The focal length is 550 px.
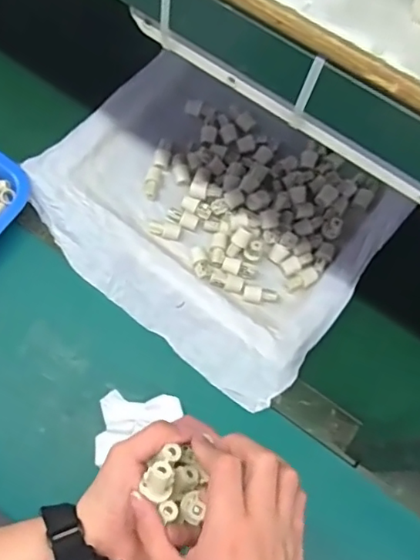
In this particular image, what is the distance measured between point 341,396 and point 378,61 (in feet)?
1.709

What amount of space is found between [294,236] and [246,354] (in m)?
0.175

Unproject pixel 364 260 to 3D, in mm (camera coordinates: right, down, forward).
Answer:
(197, -22, 758)

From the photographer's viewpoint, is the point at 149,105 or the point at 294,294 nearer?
the point at 294,294

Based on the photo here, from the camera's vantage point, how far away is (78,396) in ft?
2.202

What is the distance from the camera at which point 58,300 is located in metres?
0.714

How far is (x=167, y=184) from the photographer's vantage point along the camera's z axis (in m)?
0.783

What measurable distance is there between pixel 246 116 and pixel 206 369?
37.5cm

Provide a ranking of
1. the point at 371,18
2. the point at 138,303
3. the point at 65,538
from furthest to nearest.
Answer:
1. the point at 138,303
2. the point at 65,538
3. the point at 371,18

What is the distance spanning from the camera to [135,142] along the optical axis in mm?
797

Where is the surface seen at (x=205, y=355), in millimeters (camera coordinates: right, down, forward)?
(-8, 99, 705)

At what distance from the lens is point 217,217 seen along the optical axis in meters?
0.762

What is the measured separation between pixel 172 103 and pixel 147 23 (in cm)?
46.0

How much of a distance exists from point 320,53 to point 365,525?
57.5 cm

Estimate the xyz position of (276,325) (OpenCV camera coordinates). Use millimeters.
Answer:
(82, 60, 719)

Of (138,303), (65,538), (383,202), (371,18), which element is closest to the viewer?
(371,18)

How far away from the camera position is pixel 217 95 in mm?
835

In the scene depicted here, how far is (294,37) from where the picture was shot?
307 mm

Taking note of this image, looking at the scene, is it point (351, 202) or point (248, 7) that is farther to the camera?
point (351, 202)

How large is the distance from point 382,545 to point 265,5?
1.999 ft

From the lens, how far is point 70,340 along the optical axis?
2.317 feet

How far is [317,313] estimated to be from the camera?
2.406ft

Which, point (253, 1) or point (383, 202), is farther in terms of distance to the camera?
point (383, 202)
